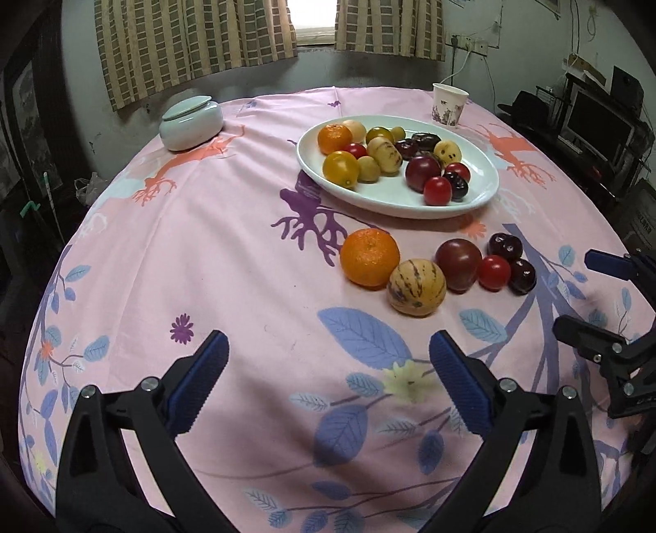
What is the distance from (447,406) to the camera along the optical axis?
128 mm

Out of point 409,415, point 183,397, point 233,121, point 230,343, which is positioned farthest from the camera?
point 233,121

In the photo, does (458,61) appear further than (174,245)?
Yes

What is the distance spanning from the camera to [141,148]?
96.3 centimetres

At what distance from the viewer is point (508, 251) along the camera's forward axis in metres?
0.183

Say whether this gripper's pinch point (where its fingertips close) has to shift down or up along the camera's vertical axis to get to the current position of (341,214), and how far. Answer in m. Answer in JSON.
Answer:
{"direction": "up", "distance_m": 0.078}

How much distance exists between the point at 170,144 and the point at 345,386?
0.501 meters

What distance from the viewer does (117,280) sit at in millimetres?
202

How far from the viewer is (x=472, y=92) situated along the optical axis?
909 mm

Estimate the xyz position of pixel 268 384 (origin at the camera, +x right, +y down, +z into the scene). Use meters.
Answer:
(-0.039, 0.081, 0.146)

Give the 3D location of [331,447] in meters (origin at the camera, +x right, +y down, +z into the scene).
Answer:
(0.002, 0.110, 0.117)

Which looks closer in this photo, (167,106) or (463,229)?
(463,229)

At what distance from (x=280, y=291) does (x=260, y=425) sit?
0.103 meters

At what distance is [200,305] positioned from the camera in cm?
18.7

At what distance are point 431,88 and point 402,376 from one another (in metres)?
1.268

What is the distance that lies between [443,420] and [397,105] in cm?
57.6

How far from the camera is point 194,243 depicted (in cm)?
23.3

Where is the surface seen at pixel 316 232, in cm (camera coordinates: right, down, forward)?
(-1.0, -2.5, 23.3)

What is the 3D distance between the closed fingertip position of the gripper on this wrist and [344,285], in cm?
6.9

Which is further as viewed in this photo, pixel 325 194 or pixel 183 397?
pixel 325 194

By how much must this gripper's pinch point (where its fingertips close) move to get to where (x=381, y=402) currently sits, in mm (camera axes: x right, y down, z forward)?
(34, 53, 5)

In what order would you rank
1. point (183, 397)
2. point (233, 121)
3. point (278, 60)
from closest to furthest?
point (183, 397) < point (233, 121) < point (278, 60)

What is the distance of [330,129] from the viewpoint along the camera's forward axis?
29.2 cm

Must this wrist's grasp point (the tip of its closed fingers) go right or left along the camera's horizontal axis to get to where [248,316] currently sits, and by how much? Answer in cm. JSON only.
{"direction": "left", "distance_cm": 5.9}

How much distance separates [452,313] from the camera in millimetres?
174

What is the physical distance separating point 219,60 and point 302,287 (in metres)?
1.004

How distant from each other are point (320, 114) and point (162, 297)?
43.0 centimetres
